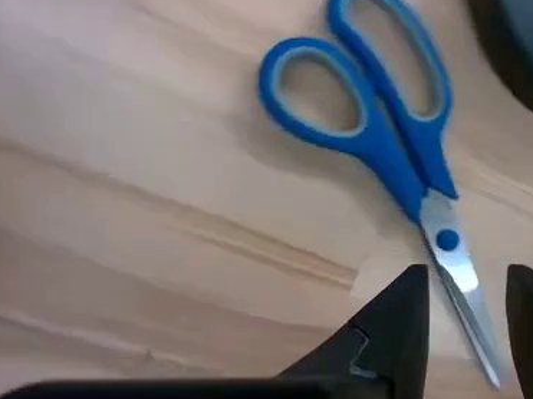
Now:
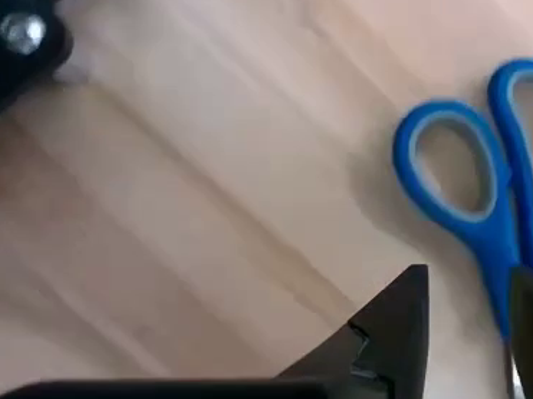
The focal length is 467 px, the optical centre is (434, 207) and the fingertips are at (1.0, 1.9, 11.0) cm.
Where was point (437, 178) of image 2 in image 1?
[310, 109]
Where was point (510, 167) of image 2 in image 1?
[369, 78]
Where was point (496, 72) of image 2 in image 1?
out of view
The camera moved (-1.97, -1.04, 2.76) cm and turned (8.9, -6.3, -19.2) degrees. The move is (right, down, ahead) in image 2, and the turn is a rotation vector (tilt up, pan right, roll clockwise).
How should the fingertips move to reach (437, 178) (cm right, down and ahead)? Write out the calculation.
In image 1: (310, 109)
Lens distortion: small
Without the rotation = (310, 109) rotated by (-8.9, 6.3, 19.2) degrees = (391, 158)
Parallax in x = 391 - 437 = -46 px
Pixels from centre = 391 - 434 = -43 px
Depth = (focal length × move right - pixels from centre × move ahead) / parallax = (467 × (-1.97) - (-43) × 2.76) / (-46) = (-919.99 - (-118.68)) / (-46) = -801.31 / (-46) = 17.4 cm
Right of the camera = (x - centre x) × depth / focal length = (437 - 434) × 17.4 / 467 = 0.1 cm
Down from the camera = (y - centre y) × depth / focal length = (178 - 207) × 17.4 / 467 = -1.1 cm
Offset = (right, down, depth) - fingertips = (0.1, -1.1, 17.4) - (1.0, 1.9, 11.0) = (-0.9, -3.0, 6.4) cm
Between the fingers? no
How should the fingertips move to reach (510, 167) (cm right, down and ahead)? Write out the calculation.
In image 1: (369, 78)
Lens distortion: small
Without the rotation = (369, 78) rotated by (-8.9, 6.3, 19.2) degrees = (454, 147)
Parallax in x = 454 - 510 = -56 px
Pixels from centre = 454 - 434 = 20 px
Depth = (focal length × move right - pixels from centre × move ahead) / parallax = (467 × (-1.97) - 20 × 2.76) / (-56) = (-919.99 - 55.2) / (-56) = -975.19 / (-56) = 17.4 cm
Right of the camera = (x - centre x) × depth / focal length = (510 - 434) × 17.4 / 467 = 2.8 cm
Down from the camera = (y - centre y) × depth / focal length = (167 - 207) × 17.4 / 467 = -1.5 cm
Offset = (right, down, depth) - fingertips = (2.8, -1.5, 17.4) - (1.0, 1.9, 11.0) = (1.8, -3.4, 6.4) cm
Between the fingers? no
